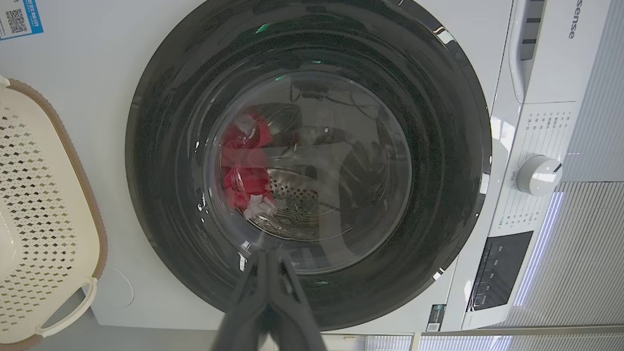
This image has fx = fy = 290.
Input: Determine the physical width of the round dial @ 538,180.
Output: 0.053 m
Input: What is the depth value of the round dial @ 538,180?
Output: 0.356 m
